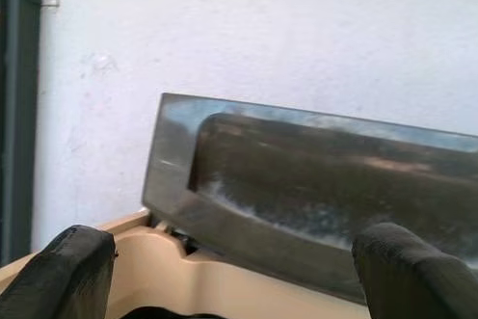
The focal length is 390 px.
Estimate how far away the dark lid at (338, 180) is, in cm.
35.9
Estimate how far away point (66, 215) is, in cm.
73.8
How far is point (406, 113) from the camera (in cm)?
50.1
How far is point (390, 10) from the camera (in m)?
0.48
